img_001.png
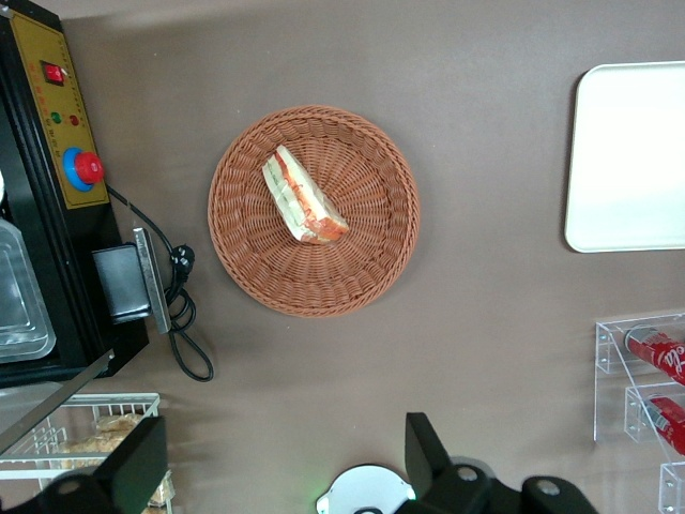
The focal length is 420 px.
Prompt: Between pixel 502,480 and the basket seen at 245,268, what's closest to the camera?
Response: The basket seen at 245,268 is nearer the lens.

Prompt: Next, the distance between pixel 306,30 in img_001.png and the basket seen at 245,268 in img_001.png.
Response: Straight line: 34.2 centimeters.

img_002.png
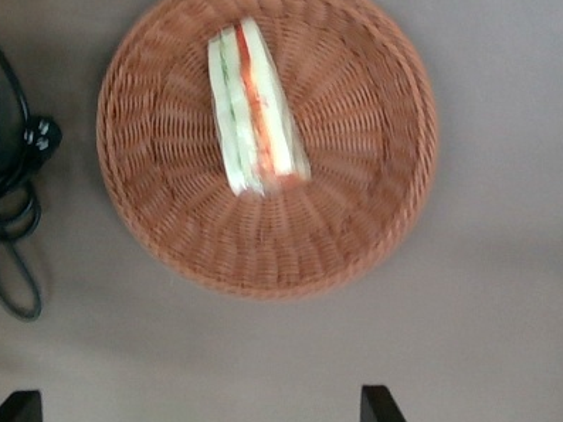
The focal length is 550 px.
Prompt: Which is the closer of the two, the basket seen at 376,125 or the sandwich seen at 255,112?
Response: The sandwich, it seems.

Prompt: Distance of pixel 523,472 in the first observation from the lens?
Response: 71.6 centimeters, roughly.

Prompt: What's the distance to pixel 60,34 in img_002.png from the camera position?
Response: Close to 48.5 centimeters.

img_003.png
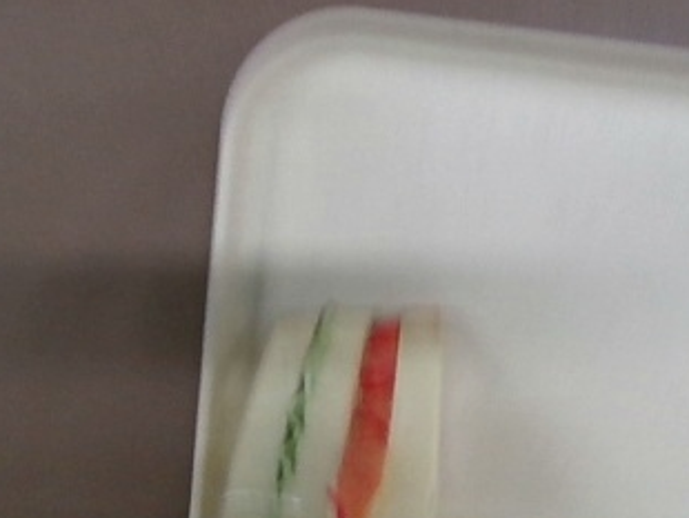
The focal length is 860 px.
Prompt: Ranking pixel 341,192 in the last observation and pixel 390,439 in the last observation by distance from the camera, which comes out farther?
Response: Looks like pixel 341,192 in the last observation.

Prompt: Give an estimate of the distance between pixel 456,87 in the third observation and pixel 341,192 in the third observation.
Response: About 4.2 centimeters apart.

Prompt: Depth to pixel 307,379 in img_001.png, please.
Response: Roughly 68.0 centimeters from the viewpoint.

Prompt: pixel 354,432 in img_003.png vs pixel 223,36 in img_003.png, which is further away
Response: Pixel 223,36 in img_003.png is farther.

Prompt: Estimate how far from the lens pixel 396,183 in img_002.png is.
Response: It's about 49.7 centimeters away.

